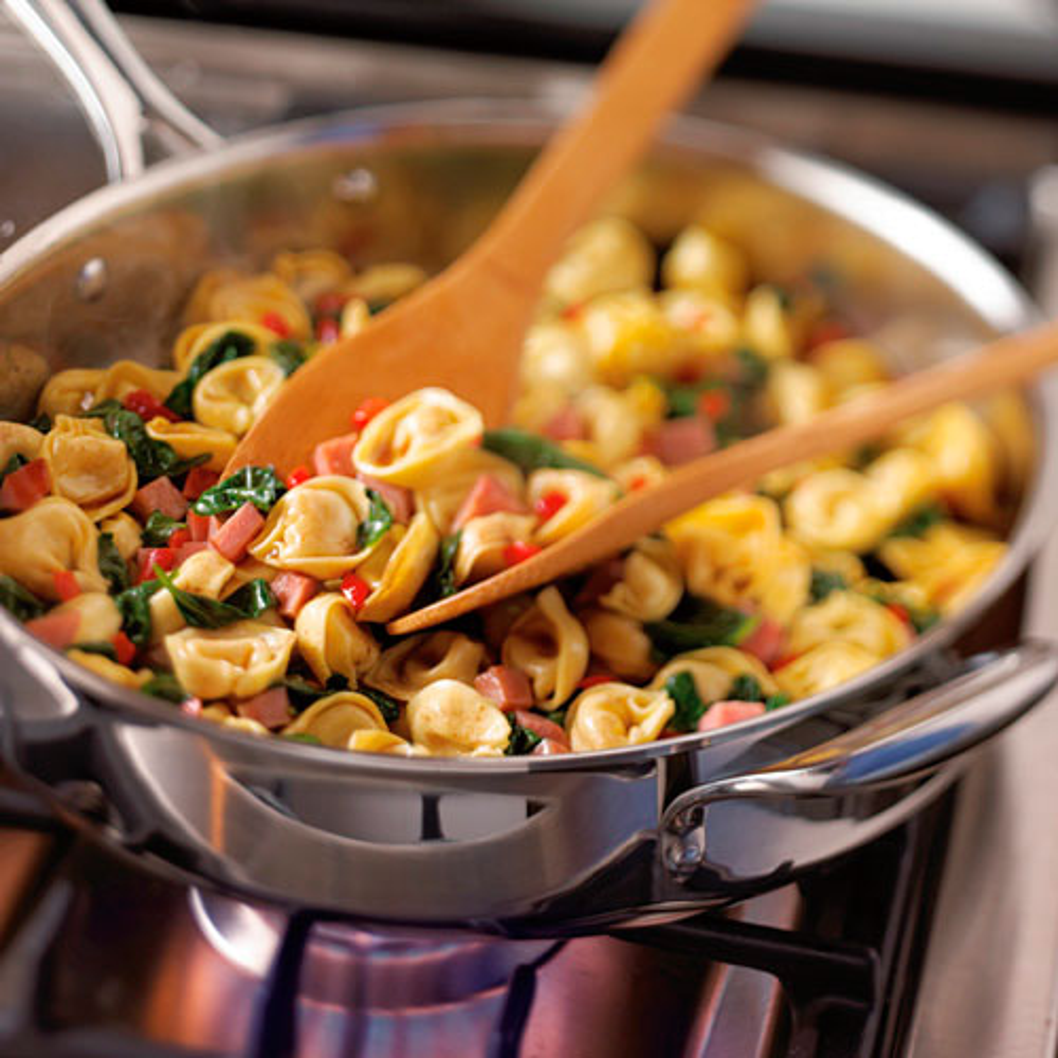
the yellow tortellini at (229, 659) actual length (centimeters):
2.6
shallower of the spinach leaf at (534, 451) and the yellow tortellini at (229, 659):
yellow tortellini
